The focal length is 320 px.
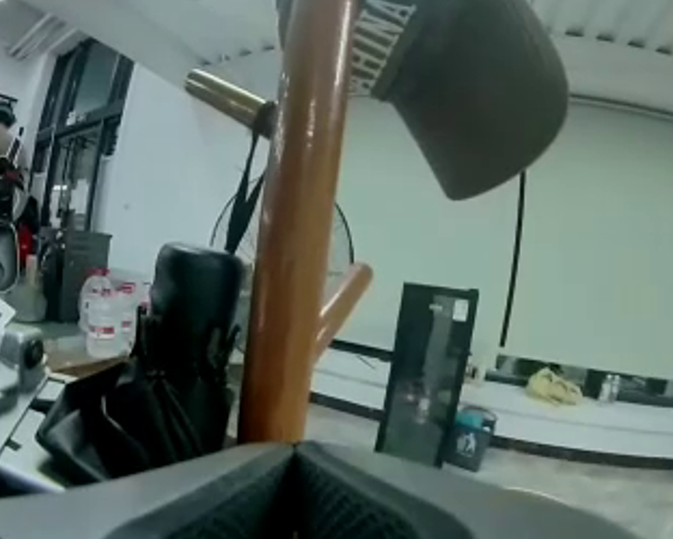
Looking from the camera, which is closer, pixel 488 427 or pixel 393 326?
pixel 488 427

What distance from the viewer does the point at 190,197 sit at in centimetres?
294.0

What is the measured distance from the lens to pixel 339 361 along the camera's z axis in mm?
2525

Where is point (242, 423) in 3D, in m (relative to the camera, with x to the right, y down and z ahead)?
(-0.042, 0.071, 0.135)

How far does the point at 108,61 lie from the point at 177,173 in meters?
3.216

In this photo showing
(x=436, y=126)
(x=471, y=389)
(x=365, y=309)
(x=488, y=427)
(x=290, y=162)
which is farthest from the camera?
(x=365, y=309)

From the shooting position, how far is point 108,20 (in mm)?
1786

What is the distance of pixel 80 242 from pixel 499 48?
3229mm

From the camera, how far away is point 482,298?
90.43 inches

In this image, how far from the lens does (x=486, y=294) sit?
90.06 inches

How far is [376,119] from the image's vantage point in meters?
2.570

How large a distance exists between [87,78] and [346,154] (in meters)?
5.068

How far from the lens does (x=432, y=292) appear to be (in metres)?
1.648

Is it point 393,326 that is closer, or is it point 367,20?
point 367,20

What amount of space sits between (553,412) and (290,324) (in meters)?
2.514

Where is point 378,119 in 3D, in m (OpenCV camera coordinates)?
(0.363, -1.231, 2.564)

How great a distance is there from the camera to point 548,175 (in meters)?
2.158

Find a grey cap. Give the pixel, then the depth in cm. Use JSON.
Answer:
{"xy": [445, 35], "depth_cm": 14.8}
